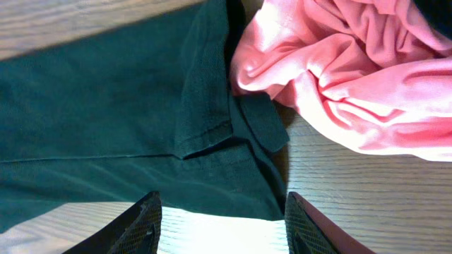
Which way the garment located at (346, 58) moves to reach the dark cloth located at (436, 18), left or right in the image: right.
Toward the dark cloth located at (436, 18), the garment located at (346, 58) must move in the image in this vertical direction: up.
